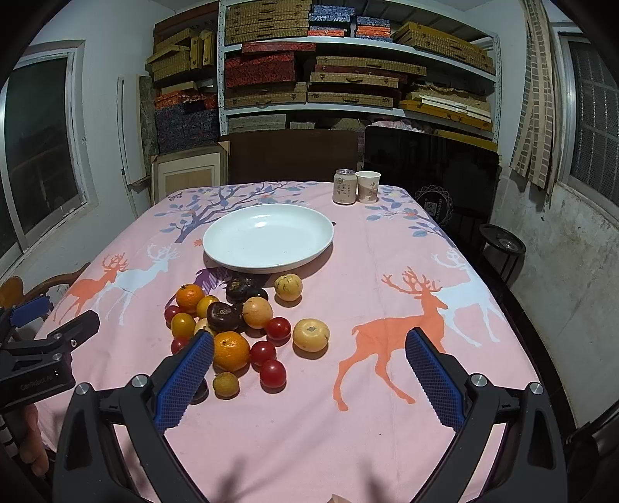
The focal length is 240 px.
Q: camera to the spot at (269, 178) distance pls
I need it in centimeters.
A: 146.1 centimeters.
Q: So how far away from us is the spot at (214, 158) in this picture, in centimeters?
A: It's about 136.0 centimeters away.
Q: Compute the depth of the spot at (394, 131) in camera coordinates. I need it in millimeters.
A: I'd estimate 1182 millimeters.
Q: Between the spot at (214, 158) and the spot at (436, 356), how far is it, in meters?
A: Estimated: 1.623 meters.
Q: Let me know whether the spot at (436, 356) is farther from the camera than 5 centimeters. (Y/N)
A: Y
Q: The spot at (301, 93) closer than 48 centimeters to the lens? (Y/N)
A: N
